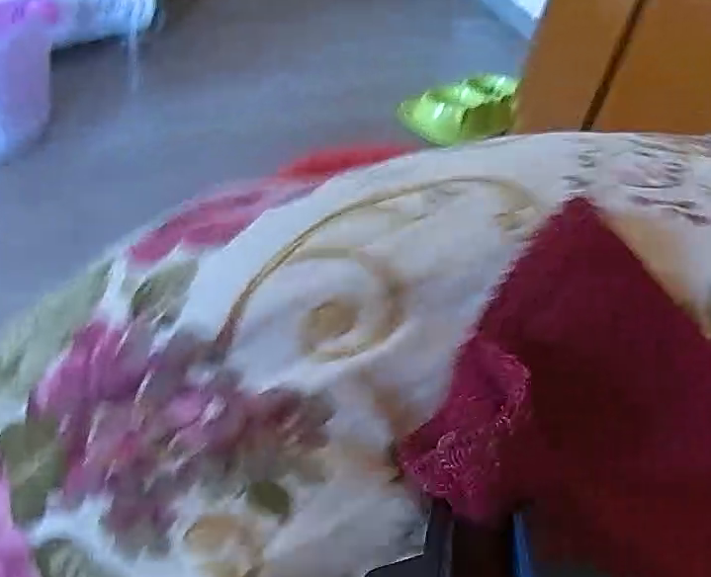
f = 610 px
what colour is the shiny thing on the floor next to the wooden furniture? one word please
green

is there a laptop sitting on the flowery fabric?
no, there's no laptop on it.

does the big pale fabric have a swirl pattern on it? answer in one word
yes

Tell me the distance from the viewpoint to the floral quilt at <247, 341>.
0.14 metres

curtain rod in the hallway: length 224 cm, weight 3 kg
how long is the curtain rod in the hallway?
224 cm long

